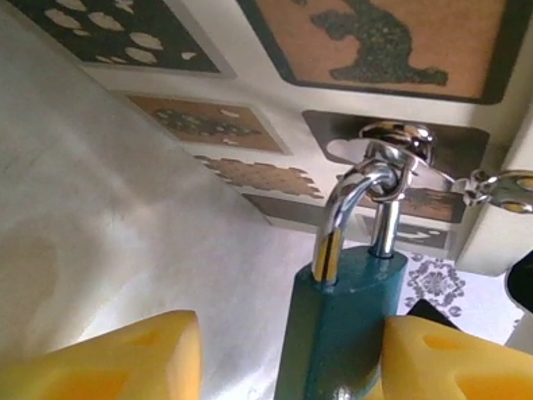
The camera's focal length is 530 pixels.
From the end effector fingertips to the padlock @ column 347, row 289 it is 0.7 in.
